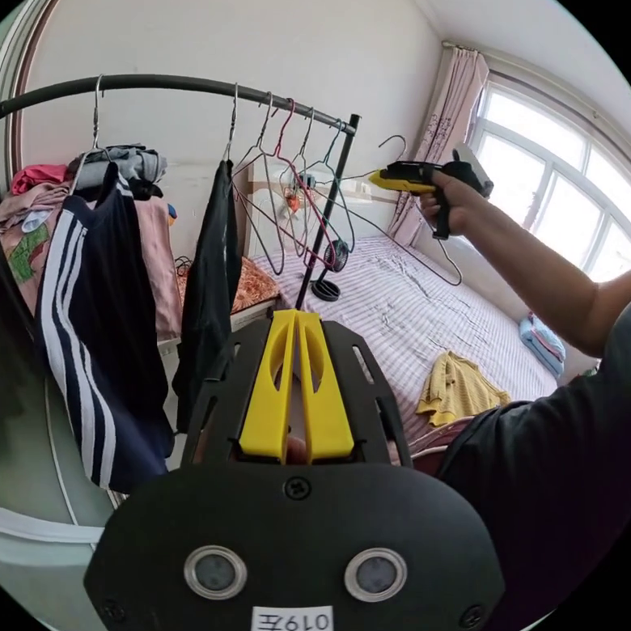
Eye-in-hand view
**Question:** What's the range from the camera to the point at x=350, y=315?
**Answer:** In camera coordinates, the point at x=350, y=315 has a depth of 1115 millimeters.

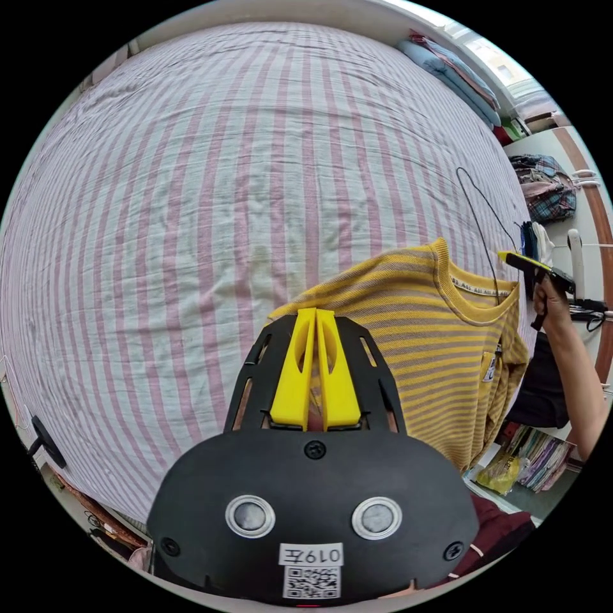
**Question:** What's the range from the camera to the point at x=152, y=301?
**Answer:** In camera coordinates, the point at x=152, y=301 has a depth of 118 millimeters.

